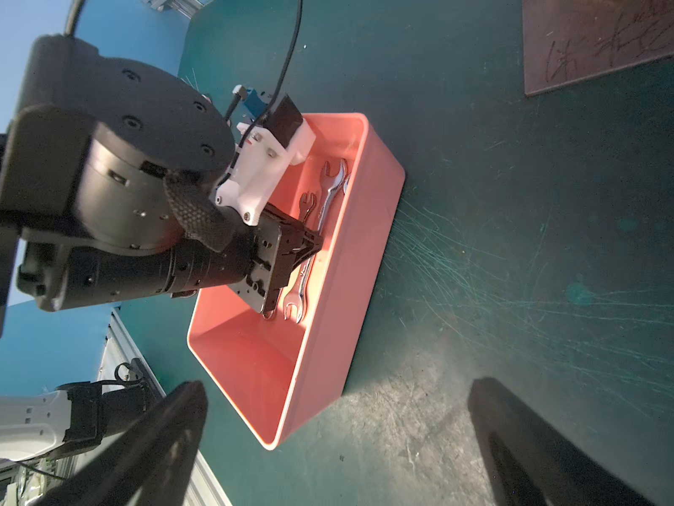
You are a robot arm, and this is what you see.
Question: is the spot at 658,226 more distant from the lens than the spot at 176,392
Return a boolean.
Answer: true

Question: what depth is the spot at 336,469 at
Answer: Around 26.6 centimeters.

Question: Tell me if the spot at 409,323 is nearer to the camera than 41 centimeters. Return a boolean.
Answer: true

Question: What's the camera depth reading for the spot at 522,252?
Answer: Close to 20.0 centimeters.

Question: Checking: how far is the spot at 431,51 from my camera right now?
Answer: Roughly 26.0 centimeters from the viewpoint.

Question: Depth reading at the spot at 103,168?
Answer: 11.2 centimeters or so.

